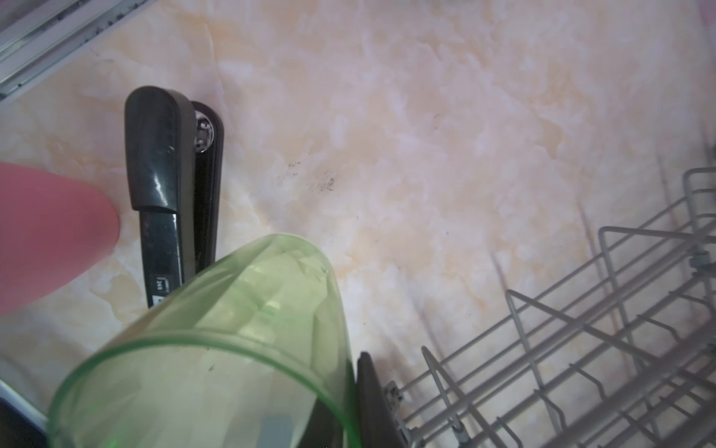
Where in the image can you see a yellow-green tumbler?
[216,349]

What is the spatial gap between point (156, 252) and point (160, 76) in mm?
122

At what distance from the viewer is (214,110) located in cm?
19.0

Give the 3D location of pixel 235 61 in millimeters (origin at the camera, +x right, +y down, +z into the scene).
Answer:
(-86, -115, 190)

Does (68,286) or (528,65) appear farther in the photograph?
(528,65)

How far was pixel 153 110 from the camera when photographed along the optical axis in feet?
0.433

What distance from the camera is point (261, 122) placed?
198mm

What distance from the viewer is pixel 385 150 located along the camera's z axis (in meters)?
0.219

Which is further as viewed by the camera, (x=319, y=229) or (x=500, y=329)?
(x=500, y=329)

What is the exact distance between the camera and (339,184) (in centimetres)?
21.5

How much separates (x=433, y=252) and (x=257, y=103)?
0.641 feet

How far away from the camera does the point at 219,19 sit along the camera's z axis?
185 mm

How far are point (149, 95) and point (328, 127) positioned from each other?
11.7cm

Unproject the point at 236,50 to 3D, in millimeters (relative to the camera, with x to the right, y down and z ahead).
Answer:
(-85, -123, 189)

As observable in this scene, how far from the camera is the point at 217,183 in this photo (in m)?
0.193

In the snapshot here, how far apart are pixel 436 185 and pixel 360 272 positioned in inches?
4.06

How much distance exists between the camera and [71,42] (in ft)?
0.608

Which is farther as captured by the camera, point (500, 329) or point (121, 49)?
point (500, 329)
